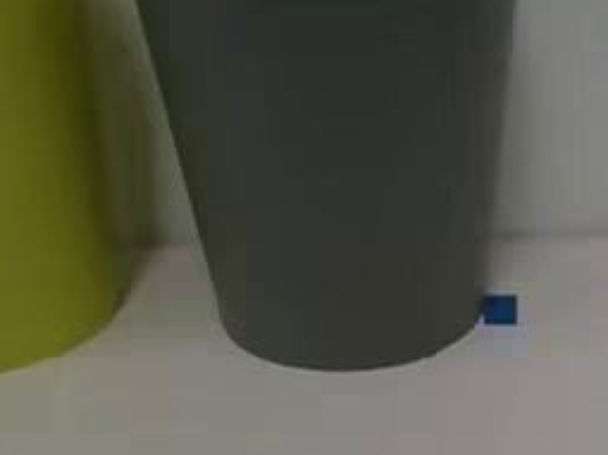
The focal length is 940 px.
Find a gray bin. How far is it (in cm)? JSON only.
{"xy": [337, 106], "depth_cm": 41.5}
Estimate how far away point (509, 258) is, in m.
0.616
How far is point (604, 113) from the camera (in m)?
0.600
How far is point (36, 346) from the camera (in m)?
0.521
